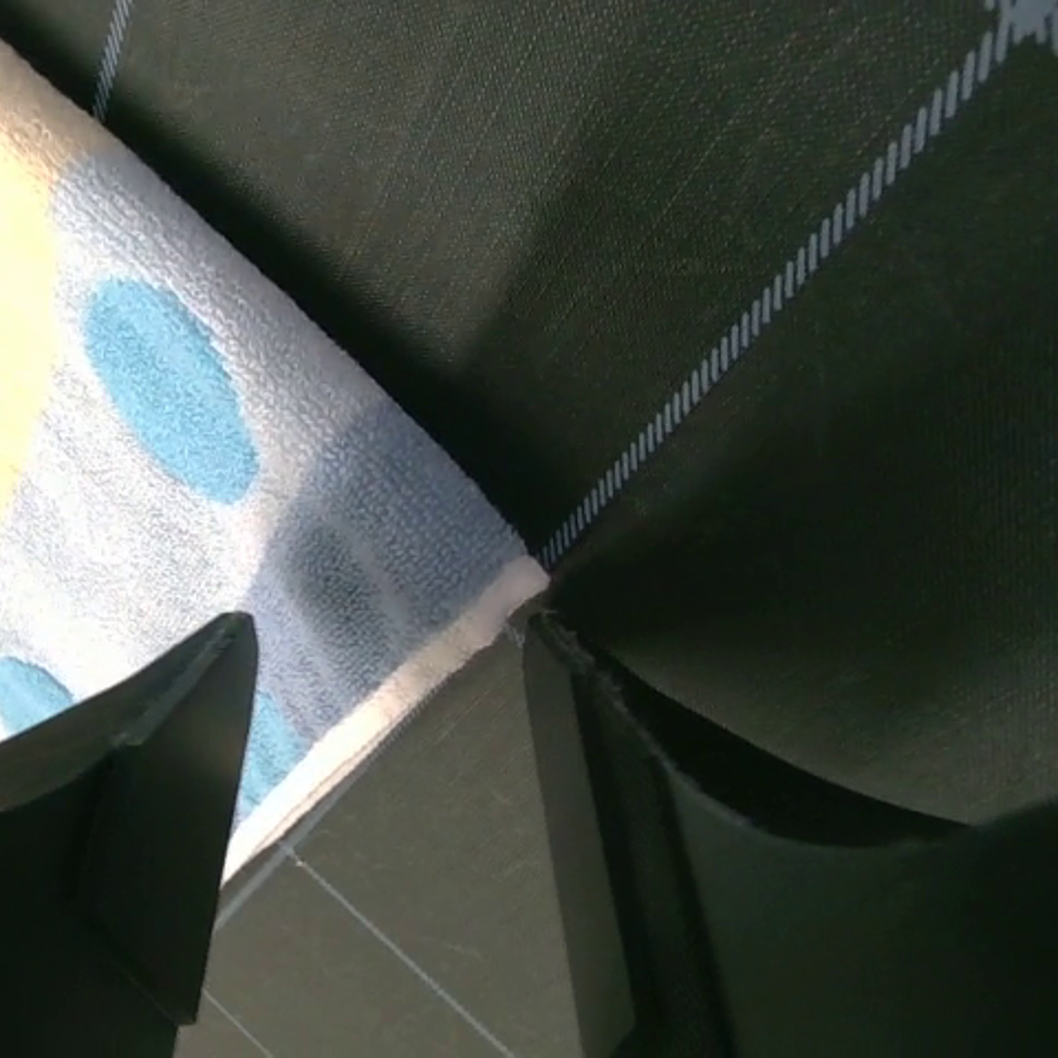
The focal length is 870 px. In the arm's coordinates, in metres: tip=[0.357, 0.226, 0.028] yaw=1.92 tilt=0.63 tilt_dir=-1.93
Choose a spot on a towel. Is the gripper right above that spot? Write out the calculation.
Towel: pixel (20, 430)
Spot straight below the gripper: (388, 632)
Offset right in the picture: about -0.093 m
Offset up in the picture: about 0.018 m
Picture right, in the arm's axes = (cos(yaw), sin(yaw)) = (cos(1.92), sin(1.92)) = (-0.342, 0.940)
Picture up, in the arm's axes = (-sin(yaw), cos(yaw)) = (-0.940, -0.342)
Move = offset right * picture right + offset up * picture up = -0.093 * (-0.342, 0.940) + 0.018 * (-0.940, -0.342) = (0.015, -0.094) m
Target = tip + move = (0.357, 0.226) + (0.015, -0.094) = (0.372, 0.132) m
Length of the move = sqrt(0.015^2 + (-0.094)^2) = 0.095 m
Lined up (within 0.02 m)? 0.095 >= 0.02, so no
